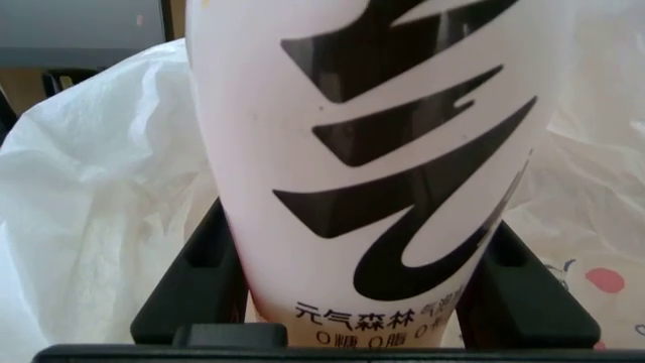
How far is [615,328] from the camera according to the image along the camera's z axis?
16.8cm

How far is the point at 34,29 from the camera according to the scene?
0.889 feet

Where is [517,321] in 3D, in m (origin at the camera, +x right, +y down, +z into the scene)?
(0.040, 0.029, 0.067)

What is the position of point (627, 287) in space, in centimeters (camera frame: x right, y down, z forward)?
(16.0, 5.5, 17.2)

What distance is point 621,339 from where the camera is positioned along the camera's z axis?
0.16m

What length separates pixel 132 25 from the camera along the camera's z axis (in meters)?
0.27

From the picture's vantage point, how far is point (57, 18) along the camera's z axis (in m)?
0.27

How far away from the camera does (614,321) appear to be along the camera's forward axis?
0.557 ft

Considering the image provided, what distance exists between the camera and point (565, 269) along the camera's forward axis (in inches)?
7.32

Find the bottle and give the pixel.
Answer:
[362,151]

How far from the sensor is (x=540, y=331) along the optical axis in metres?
0.07

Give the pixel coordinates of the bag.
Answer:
[91,172]
